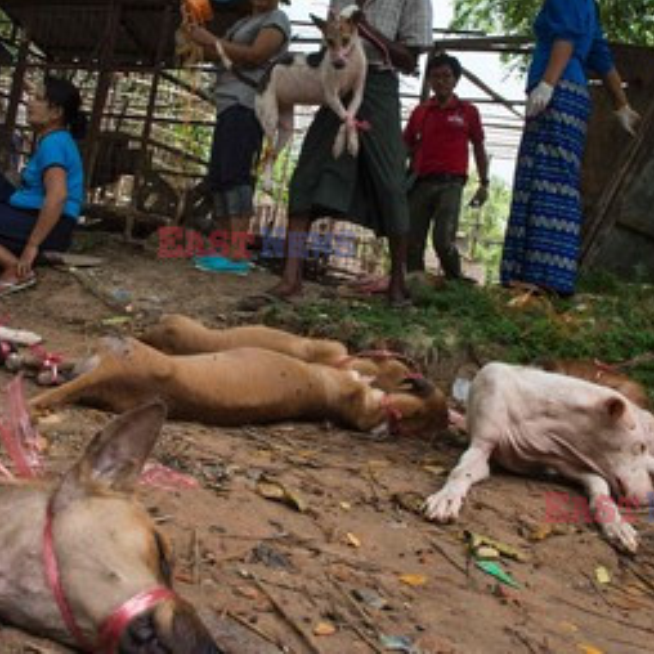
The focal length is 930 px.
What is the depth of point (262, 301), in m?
5.637
